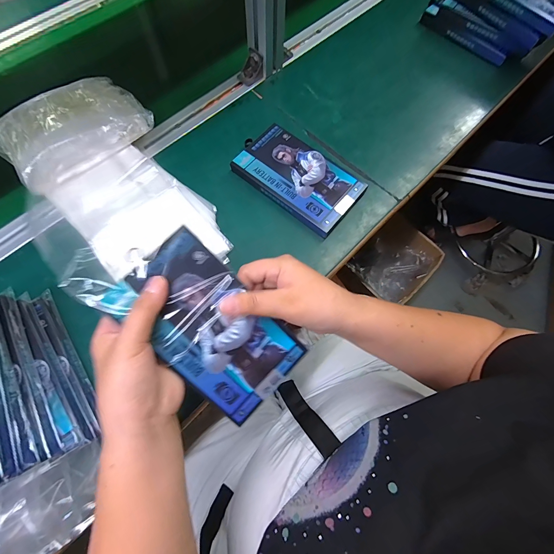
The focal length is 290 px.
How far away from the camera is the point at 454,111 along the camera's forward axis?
0.476 meters

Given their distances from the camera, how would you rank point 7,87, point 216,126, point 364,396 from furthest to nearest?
point 7,87 → point 216,126 → point 364,396

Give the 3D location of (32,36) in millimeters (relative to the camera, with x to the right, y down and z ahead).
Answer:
(-433, -427, 514)

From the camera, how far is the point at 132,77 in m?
0.746

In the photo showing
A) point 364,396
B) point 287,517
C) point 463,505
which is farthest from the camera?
point 364,396

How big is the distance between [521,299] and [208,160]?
4.136ft

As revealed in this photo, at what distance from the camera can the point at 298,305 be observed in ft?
0.830

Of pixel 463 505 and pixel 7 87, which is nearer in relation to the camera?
pixel 463 505

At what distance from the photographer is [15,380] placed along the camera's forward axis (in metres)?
0.254

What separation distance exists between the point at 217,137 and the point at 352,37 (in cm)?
31.2

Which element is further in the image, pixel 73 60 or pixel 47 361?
pixel 73 60

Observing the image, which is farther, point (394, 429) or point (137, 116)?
point (137, 116)

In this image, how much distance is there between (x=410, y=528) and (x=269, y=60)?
0.569m

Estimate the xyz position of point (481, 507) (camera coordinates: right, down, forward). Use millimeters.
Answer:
(112, 127, 159)

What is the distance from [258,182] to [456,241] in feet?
3.162

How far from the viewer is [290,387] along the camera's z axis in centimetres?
40.2

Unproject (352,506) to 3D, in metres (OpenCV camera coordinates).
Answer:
(0.050, 0.151, 0.190)

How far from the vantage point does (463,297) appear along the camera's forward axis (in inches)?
44.57

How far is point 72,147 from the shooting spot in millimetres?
358

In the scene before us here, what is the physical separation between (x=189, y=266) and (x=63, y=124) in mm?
287

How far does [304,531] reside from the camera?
0.186 metres

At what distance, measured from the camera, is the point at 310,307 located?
0.834ft

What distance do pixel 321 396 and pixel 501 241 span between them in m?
1.074
